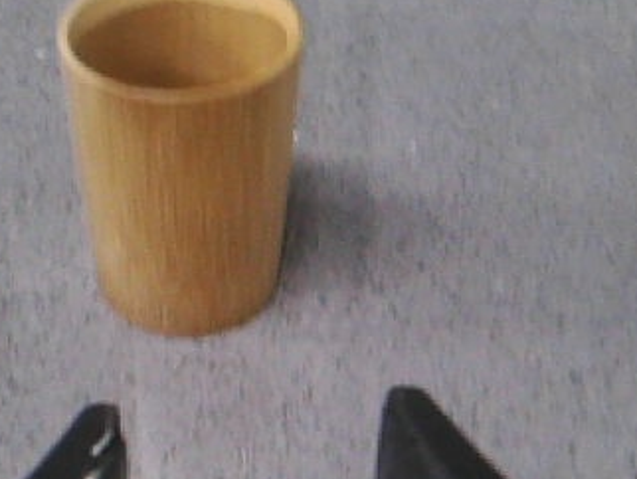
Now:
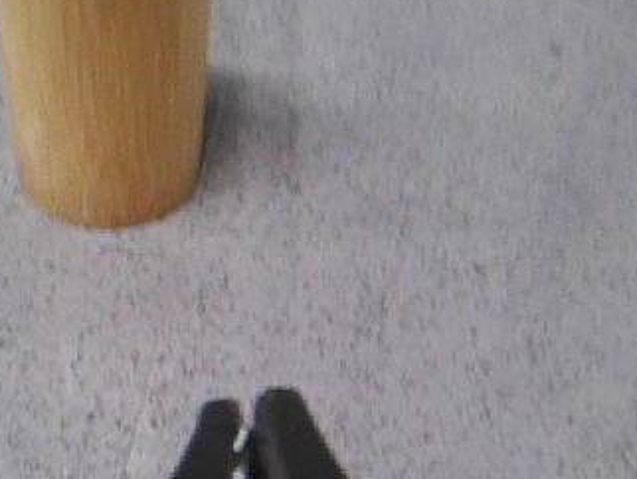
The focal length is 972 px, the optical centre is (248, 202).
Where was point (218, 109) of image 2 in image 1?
[297, 202]
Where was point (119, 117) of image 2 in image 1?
[200, 234]
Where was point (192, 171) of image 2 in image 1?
[273, 276]
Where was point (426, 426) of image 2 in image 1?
out of view
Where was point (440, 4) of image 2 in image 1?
[524, 77]
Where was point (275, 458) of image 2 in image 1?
on the gripper
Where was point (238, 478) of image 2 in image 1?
on the gripper
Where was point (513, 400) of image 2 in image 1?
out of view
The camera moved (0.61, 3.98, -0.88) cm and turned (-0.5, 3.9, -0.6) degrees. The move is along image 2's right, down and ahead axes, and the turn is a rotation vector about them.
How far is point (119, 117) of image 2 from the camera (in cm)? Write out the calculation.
Match in image 1: (200, 234)
Lens distortion: small
Corrected for the turn = (200, 234) rotated by (0.5, -3.9, 0.6) degrees = (133, 225)
Shift in y = 225 - 117 = 108 px
Pixels from centre = 225 - 202 = 23 px
Depth = (focal length × move down - pixels from centre × move ahead) / shift = (972 × 3.98 - 23 × (-0.88)) / 108 = (3868.56 - (-20.24)) / 108 = 3888.8 / 108 = 36.0 cm
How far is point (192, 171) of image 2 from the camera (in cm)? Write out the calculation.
Match in image 1: (273, 276)
Lens distortion: small
Corrected for the turn = (273, 276) rotated by (0.5, -3.9, 0.6) degrees = (206, 267)
Shift in y = 267 - 171 = 96 px
Pixels from centre = 267 - 202 = 65 px
Depth = (focal length × move down - pixels from centre × move ahead) / shift = (972 × 3.98 - 65 × (-0.88)) / 96 = (3868.56 - (-57.2)) / 96 = 3925.76 / 96 = 40.9 cm
